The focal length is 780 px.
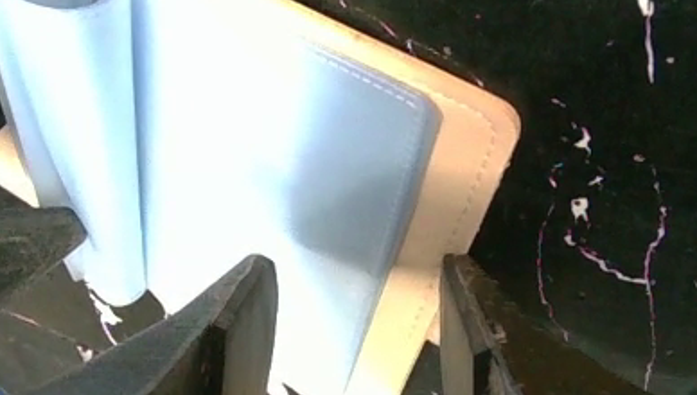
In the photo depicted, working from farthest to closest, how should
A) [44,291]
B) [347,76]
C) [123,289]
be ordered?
[44,291] → [123,289] → [347,76]

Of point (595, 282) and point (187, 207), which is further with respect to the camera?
point (187, 207)

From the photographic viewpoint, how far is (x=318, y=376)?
0.194m

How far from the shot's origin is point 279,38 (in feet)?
0.449

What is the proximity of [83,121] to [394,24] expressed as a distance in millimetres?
65

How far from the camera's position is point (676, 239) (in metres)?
0.122

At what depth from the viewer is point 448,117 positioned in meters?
0.129

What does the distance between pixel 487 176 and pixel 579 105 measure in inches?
0.86

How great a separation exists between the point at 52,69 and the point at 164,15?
0.022 m

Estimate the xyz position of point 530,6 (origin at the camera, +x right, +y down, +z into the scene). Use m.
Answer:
(0.027, -0.028, 0.112)

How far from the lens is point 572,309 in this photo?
143 mm

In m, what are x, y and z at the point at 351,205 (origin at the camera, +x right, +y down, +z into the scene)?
(0.001, 0.002, 0.151)

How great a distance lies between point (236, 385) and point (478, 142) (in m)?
0.055

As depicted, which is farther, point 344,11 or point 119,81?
point 119,81

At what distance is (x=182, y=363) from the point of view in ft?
0.298

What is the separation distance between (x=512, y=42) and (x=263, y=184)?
0.064 m

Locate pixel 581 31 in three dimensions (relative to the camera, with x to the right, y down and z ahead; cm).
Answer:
(3.4, -2.4, 11.0)

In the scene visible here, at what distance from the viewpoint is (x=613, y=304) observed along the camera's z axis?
137 mm

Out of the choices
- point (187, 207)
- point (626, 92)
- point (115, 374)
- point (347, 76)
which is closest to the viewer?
point (115, 374)

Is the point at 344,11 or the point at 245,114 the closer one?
the point at 344,11

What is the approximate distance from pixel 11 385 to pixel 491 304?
287 mm

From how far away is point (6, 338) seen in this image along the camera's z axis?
0.308m

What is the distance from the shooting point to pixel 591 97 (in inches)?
4.55
